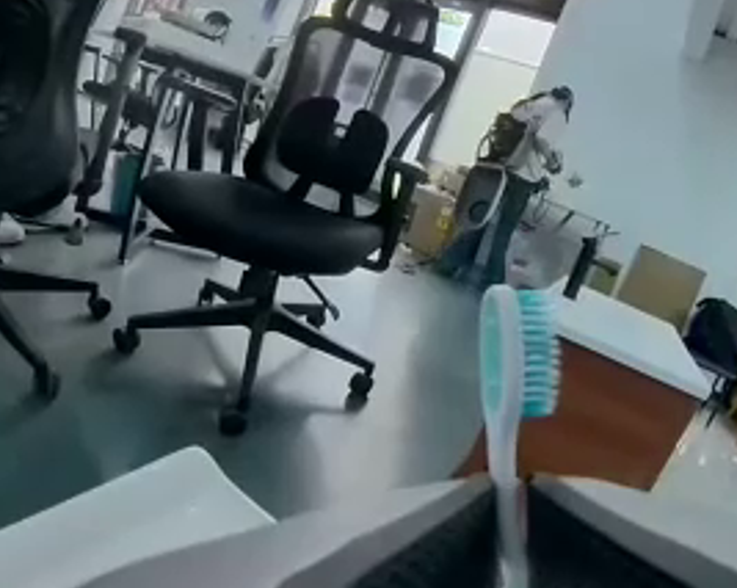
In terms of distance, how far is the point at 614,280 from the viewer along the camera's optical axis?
2904mm

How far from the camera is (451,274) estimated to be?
2.85 m

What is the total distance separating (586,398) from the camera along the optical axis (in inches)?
29.55

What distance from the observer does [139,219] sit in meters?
1.65

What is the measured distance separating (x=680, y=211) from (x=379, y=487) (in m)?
3.11

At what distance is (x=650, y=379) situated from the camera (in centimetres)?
67.2

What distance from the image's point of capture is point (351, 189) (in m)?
1.27

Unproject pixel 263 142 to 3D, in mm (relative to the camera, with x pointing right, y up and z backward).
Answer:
(-321, 437, -1225)

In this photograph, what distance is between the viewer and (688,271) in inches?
102.21

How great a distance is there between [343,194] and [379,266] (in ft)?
1.15

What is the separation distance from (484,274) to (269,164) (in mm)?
1908

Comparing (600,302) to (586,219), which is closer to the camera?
(600,302)

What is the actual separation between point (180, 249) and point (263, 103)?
3.27 meters

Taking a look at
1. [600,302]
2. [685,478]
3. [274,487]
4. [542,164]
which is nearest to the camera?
[274,487]

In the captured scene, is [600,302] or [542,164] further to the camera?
[542,164]

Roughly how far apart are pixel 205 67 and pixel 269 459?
128.3 cm

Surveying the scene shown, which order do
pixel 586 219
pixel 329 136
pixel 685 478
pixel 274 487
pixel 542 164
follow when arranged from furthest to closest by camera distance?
pixel 586 219 → pixel 542 164 → pixel 685 478 → pixel 329 136 → pixel 274 487

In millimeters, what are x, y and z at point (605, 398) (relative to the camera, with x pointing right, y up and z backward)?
(461, -221, -728)

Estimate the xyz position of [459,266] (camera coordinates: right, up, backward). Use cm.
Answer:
(62.6, 19.2, -286.7)

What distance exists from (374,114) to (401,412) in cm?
87.3

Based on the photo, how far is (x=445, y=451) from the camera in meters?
1.06

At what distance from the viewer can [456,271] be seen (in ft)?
9.41

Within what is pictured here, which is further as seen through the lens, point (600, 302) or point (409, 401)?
point (409, 401)
